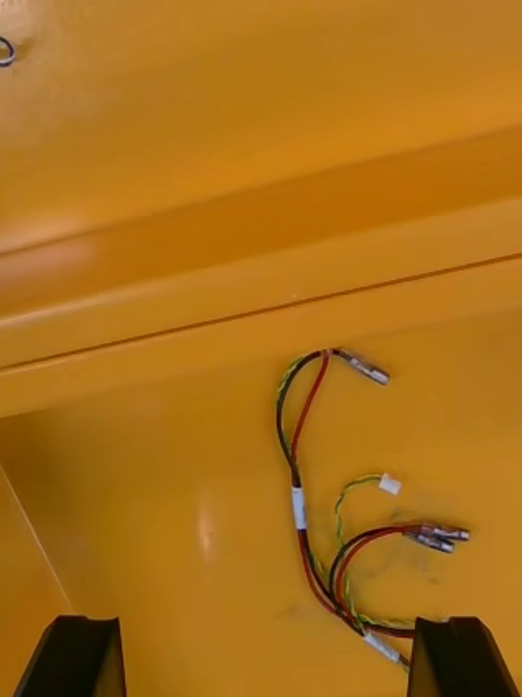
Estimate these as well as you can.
In terms of distance from the camera, does point (297,556) exceed point (130,37)? (Y/N)
Y.
What depth does the camera see point (323,149) at in cm?
22 cm.
depth of point (71,610)
Give it in cm.
32 cm.
What's the camera's distance to point (371,607) in cm?
30 cm.
Quick one: depth of point (142,622) in cm?
32 cm.
Next, the distance between point (71,610) and point (323,149). Give it in cm.
24 cm.
Need depth of point (376,600) from the camera. Give it in cm.
30 cm.
What's the straight distance from point (297,556) over to point (376,600) in cm?
4 cm.
